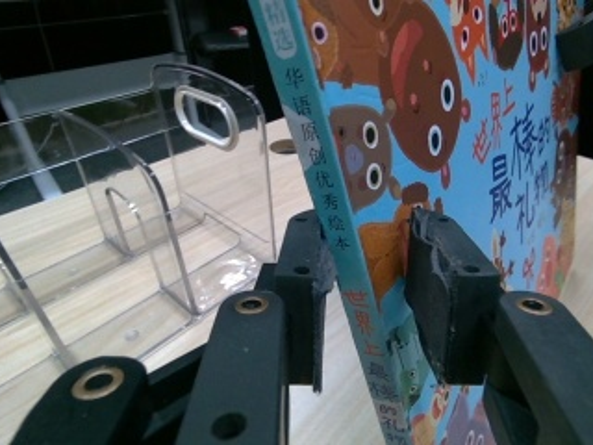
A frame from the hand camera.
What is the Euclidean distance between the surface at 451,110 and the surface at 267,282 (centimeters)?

Looks like 9.0 cm.

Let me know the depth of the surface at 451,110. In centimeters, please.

That's 13.2 cm.

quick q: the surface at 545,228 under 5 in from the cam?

nope

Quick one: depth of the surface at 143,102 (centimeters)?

Estimated at 35.8 cm.

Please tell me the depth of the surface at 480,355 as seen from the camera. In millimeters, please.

Estimated at 74 mm.

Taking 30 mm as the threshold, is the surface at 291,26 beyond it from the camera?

yep

